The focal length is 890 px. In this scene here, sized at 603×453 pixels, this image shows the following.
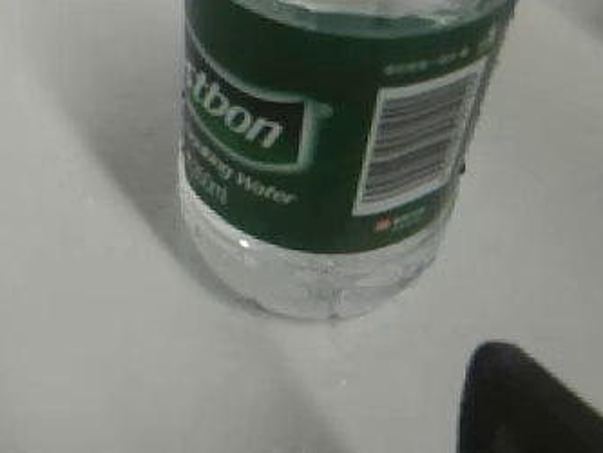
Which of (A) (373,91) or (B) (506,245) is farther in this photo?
(B) (506,245)

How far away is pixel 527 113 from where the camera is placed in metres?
0.27

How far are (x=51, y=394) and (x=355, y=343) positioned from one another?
66 mm

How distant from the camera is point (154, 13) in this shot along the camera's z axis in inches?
10.44

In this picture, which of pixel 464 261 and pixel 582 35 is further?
pixel 582 35

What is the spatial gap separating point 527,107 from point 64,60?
135mm

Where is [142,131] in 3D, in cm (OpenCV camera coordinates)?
(-4.2, -2.5, 23.0)

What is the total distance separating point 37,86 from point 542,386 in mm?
170

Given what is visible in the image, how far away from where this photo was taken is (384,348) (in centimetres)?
20.0

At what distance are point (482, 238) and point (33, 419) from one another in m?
0.12

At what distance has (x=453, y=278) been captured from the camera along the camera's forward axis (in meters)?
0.22

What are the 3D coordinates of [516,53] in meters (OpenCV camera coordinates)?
(0.067, -0.054, 0.282)

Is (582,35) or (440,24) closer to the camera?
(440,24)

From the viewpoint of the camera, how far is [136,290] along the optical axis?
0.20m

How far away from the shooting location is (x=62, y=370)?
0.18 meters

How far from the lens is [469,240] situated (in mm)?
228

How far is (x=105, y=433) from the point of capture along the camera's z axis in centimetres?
17.3
